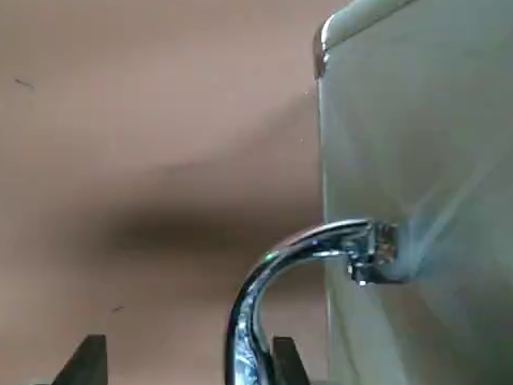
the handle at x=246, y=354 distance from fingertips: 33 mm
